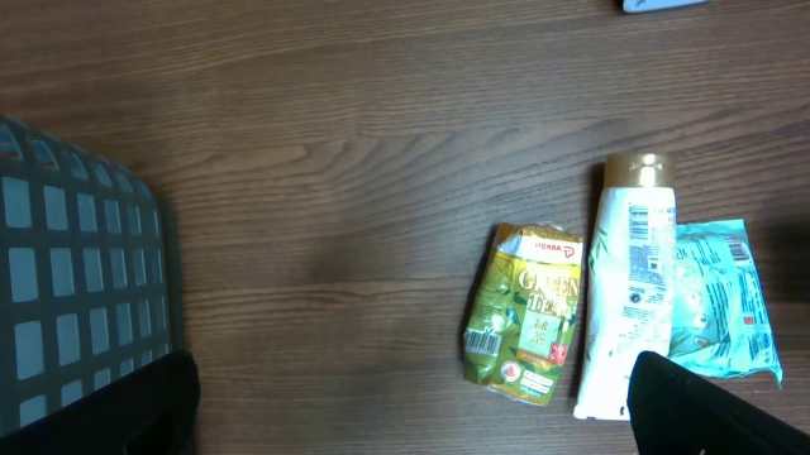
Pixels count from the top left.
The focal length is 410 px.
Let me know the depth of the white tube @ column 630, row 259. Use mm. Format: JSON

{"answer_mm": 309}

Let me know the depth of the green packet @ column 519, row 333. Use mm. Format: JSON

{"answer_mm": 311}

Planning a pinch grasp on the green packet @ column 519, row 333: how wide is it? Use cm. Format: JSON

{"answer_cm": 7.5}

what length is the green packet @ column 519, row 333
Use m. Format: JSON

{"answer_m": 0.128}

